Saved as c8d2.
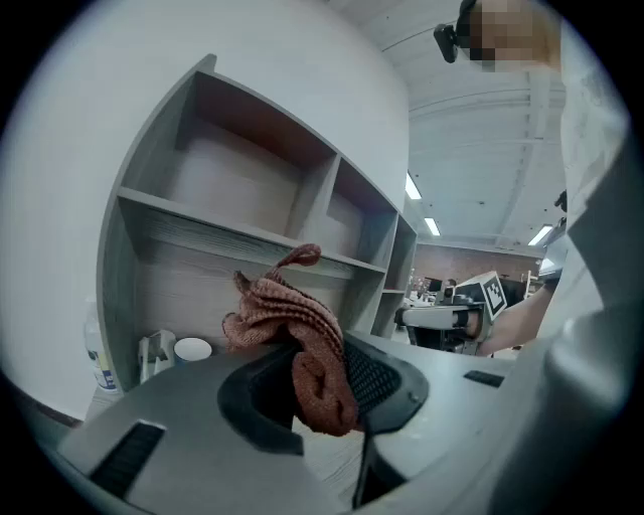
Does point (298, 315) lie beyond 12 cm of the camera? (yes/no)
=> No
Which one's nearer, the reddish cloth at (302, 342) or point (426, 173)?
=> The reddish cloth at (302, 342)
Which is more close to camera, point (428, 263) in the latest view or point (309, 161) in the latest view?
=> Point (309, 161) in the latest view
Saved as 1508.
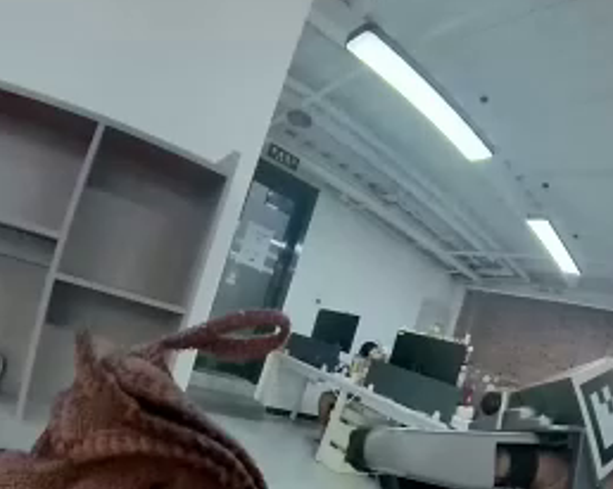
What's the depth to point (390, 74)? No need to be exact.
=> 201 cm
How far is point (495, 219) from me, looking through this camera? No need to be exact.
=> 401 cm
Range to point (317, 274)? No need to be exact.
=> 414 cm
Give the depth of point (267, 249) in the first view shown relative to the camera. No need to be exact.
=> 34 cm
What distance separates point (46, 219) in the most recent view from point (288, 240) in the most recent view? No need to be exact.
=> 348 cm
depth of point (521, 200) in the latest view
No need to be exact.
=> 351 cm
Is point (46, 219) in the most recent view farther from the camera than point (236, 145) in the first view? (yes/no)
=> Yes
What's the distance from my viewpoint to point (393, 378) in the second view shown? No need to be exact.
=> 267 cm
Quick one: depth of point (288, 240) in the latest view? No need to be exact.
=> 408 cm
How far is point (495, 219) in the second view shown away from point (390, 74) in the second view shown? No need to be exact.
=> 264 cm
